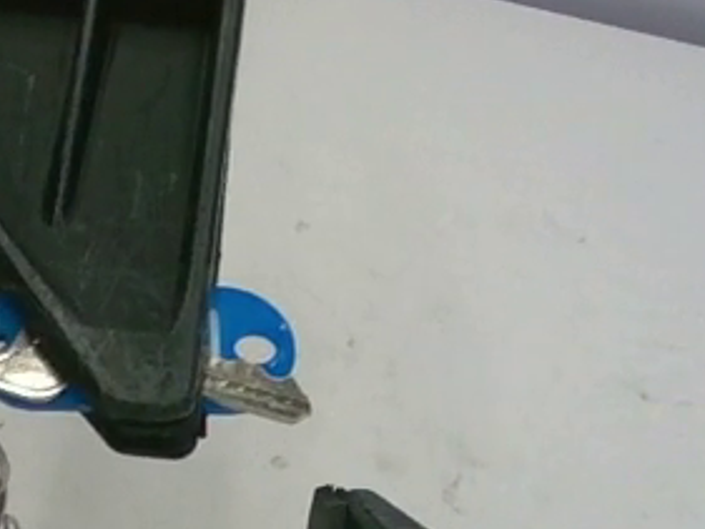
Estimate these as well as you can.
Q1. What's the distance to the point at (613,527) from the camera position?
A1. 49.3 cm, roughly.

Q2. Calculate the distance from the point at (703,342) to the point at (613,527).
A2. I get 13.4 cm.

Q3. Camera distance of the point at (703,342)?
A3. The camera is 58.6 cm from the point at (703,342).

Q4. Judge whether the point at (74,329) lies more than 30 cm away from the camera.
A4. No.

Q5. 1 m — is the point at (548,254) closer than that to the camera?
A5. Yes.

